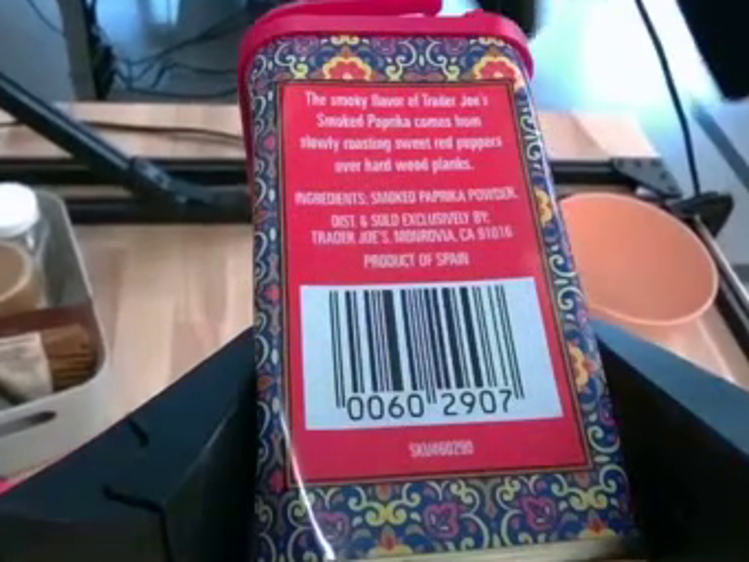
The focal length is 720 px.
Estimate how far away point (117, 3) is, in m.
2.476
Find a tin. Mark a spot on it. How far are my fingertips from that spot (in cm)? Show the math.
Where the fingertips would meet: at (444, 362), depth ≈ 10.9 cm
Tin: at (444, 477), depth ≈ 7.7 cm
Ahead = object depth - fingertip depth = 7.7 - 10.9 = -3.2 cm
Right of the fingertips ≈ -0.3 cm
Down from the fingertips ≈ 0.7 cm
Distance = sqrt(ahead^2 + right^2 + down^2) = sqrt((-3.2)^2 + (-0.3)^2 + 0.7^2) = 3.3 cm
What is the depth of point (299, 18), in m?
0.106
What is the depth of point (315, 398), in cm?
8.1
